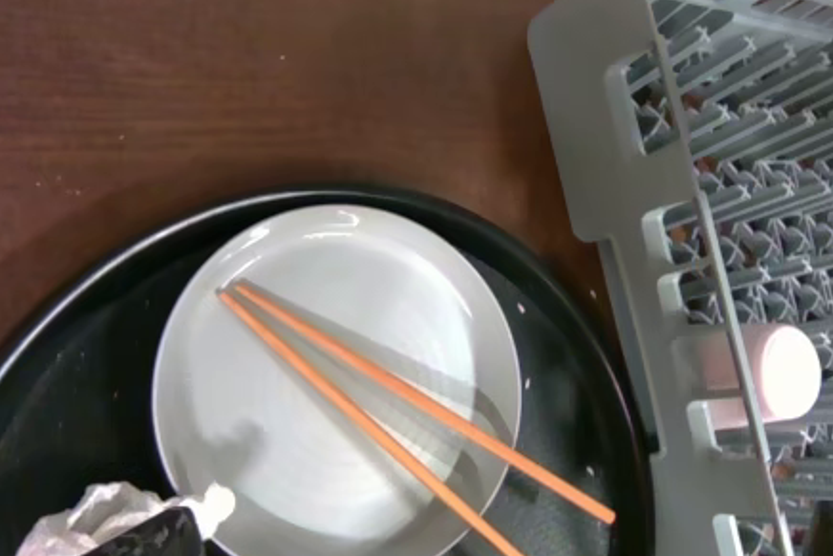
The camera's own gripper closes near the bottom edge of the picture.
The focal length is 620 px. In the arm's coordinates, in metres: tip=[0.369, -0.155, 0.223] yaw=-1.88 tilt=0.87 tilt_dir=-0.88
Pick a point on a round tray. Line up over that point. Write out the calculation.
Round tray: at (46, 432)
Spot straight below the gripper: (234, 489)
Error right in the picture ~ -0.074 m
Error up in the picture ~ 0.022 m
Picture right, in the arm's axes = (cos(yaw), sin(yaw)) = (cos(-1.88), sin(-1.88)) = (-0.304, -0.953)
Picture up, in the arm's axes = (-sin(yaw), cos(yaw)) = (0.953, -0.304)
Move = error right * picture right + error up * picture up = -0.074 * (-0.304, -0.953) + 0.022 * (0.953, -0.304) = (0.043, 0.064) m
New position = tip + move = (0.369, -0.155) + (0.043, 0.064) = (0.412, -0.091) m
Distance to move = sqrt(0.043**2 + 0.064**2) = 0.077 m
Lined up to begin with (within 0.02 m)? 0.077 >= 0.02, so no
